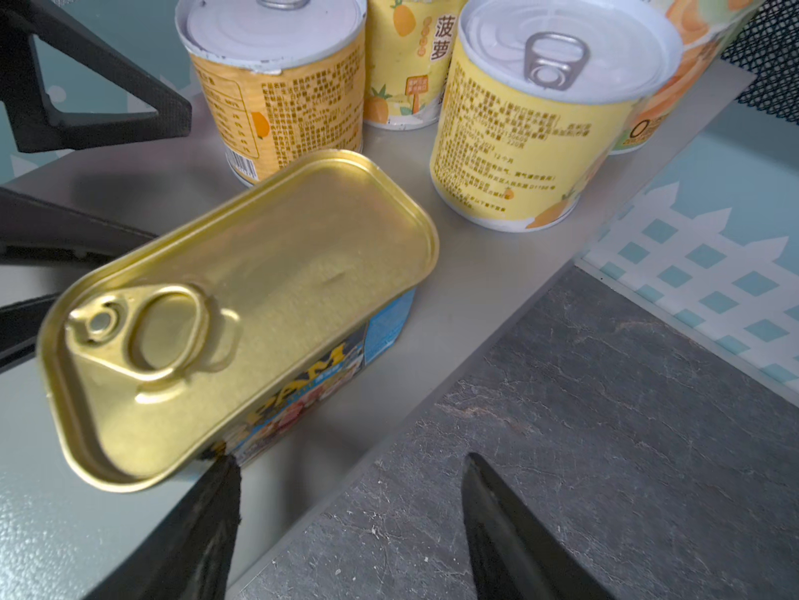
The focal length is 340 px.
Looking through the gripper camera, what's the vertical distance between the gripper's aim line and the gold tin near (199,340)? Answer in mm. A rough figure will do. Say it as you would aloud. Up by forty millimetres
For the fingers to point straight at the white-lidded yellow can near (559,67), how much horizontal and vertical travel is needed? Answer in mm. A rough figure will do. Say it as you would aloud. Right by seventy-three millimetres, then up by ninety-eight millimetres
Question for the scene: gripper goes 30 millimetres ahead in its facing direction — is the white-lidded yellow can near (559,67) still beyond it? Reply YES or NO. YES
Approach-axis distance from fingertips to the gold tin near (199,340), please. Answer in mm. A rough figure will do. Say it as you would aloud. Six millimetres
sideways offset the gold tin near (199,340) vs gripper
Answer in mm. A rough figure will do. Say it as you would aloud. Left by thirty-five millimetres
